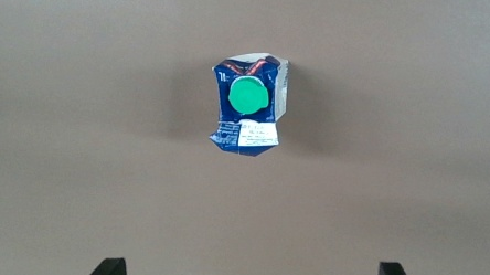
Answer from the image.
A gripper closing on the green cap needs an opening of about 3.2 centimeters.
